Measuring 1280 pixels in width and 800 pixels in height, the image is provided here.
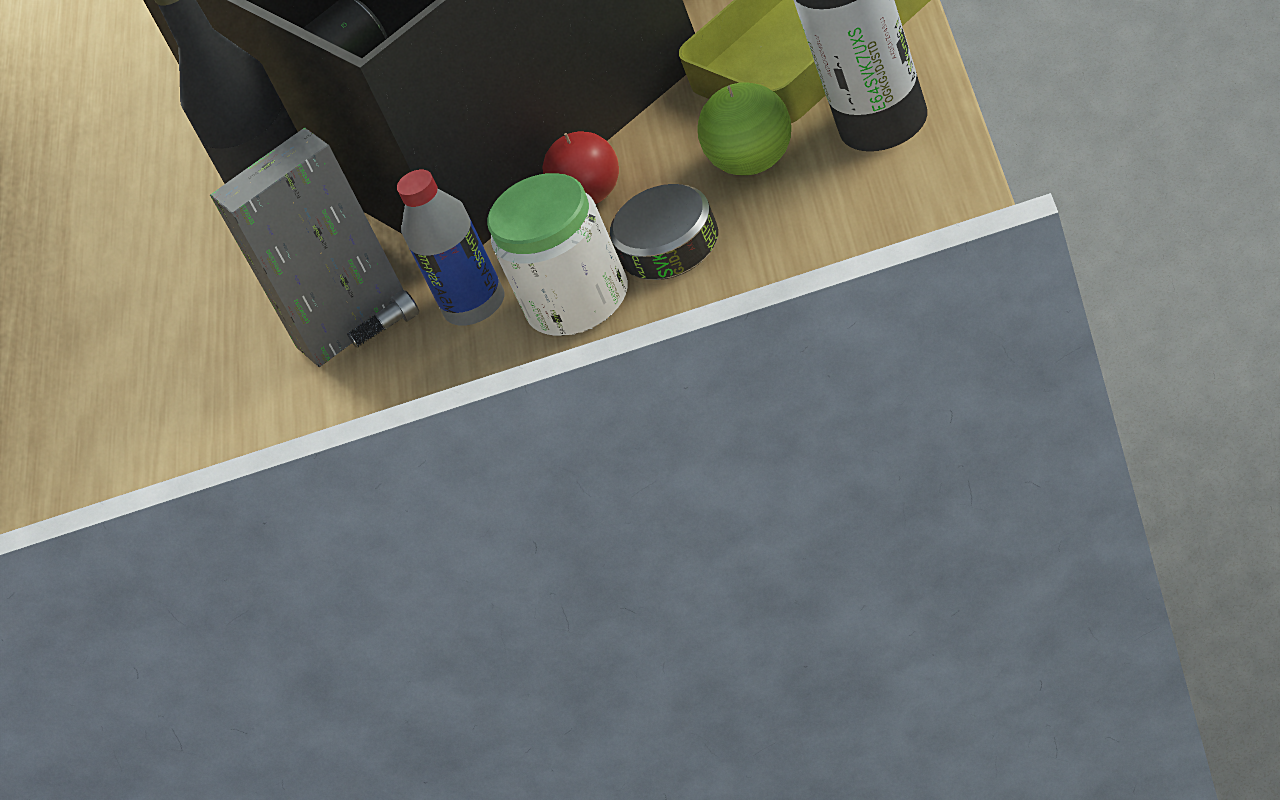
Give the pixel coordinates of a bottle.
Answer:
[448,251]

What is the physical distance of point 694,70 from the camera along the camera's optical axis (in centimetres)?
222.9

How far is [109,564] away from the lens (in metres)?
1.746

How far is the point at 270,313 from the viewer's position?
2228 millimetres

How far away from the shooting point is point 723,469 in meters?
1.754

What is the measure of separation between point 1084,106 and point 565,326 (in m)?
1.447

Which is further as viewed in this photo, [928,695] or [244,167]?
[244,167]

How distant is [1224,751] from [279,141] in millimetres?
1130

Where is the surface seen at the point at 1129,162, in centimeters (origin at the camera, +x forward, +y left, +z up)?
(322.8, -61.3, 29.8)

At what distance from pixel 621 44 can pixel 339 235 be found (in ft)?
1.008

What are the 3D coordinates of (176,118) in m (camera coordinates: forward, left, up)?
(2.490, 0.448, 0.272)

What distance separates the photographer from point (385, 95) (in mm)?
2073

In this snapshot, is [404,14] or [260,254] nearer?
[260,254]

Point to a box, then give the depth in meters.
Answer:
(308, 244), 2.093 meters

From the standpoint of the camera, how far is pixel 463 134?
84.31 inches

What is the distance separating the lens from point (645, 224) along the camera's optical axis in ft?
6.876

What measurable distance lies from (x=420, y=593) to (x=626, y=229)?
43.0 centimetres

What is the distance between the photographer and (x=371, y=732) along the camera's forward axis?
1.891 metres

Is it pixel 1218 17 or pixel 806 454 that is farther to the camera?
pixel 1218 17
